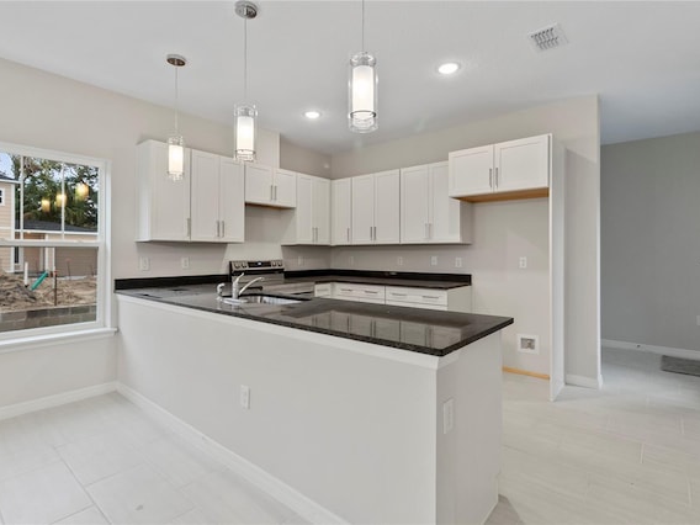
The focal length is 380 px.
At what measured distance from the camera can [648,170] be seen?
15.5 ft

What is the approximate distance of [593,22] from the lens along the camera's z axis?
7.86 feet

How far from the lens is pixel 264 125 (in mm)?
4312

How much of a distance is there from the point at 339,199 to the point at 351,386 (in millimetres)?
3717

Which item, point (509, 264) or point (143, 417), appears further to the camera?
point (509, 264)

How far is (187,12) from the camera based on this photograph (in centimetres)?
229

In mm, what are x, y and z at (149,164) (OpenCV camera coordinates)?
(-1773, -867, 3382)

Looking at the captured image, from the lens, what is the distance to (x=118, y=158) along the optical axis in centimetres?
342

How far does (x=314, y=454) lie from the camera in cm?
175

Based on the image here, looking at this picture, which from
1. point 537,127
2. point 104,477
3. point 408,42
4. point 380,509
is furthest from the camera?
point 537,127

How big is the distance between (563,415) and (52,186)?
14.6 feet

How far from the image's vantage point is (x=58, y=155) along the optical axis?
3107 mm

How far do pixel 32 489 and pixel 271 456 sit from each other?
1277 mm

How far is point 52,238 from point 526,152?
4.12m

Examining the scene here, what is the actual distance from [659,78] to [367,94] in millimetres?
3023

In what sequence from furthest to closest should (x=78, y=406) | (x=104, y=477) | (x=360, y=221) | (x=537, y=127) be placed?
(x=360, y=221), (x=537, y=127), (x=78, y=406), (x=104, y=477)

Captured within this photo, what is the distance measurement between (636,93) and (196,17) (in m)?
3.64

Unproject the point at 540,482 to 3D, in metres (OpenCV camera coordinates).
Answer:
(1.02, 1.18, 2.05)

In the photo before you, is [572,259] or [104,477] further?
[572,259]

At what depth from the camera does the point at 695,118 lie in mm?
4001

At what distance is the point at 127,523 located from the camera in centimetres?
175

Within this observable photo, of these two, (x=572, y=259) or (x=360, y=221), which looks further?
(x=360, y=221)

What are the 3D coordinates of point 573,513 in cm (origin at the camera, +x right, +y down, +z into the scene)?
(106, 118, 180)
